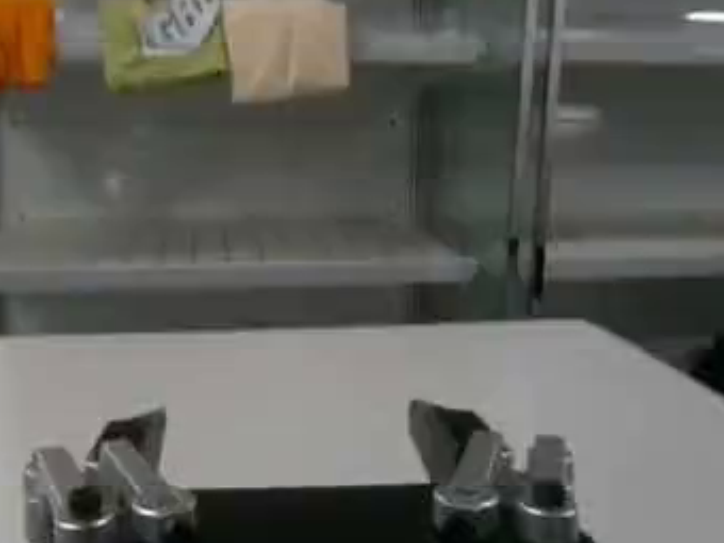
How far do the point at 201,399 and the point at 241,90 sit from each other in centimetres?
70.6

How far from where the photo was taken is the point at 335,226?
1.46m

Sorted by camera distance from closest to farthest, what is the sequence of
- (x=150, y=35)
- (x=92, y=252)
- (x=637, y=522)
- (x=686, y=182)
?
(x=637, y=522), (x=150, y=35), (x=92, y=252), (x=686, y=182)

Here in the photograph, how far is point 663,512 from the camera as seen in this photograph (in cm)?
37.4

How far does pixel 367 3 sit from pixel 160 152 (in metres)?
0.54

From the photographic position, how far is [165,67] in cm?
105.5

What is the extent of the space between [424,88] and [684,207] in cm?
68.6

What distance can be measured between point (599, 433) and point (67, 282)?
0.89 metres

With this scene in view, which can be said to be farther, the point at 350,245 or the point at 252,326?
the point at 252,326

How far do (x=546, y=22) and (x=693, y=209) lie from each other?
33.59 inches

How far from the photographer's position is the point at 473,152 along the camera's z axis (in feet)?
4.22

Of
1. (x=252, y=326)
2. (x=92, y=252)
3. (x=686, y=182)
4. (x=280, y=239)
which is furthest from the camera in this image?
(x=686, y=182)

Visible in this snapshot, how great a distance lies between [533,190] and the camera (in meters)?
1.12

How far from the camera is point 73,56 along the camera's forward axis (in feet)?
3.45

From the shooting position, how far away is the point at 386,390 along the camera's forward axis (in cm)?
51.5

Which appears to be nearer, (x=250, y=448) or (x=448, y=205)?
(x=250, y=448)

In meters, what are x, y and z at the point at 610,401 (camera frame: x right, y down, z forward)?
(0.170, 0.090, 0.512)

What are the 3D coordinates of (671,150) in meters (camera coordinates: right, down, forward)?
(0.692, -0.274, 1.686)

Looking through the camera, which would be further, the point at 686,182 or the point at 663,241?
the point at 686,182

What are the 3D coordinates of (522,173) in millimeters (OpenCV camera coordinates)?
(241, -150, 1118)

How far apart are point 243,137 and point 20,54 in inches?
21.19

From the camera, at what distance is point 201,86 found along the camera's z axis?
1099 millimetres

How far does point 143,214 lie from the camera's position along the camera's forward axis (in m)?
1.48
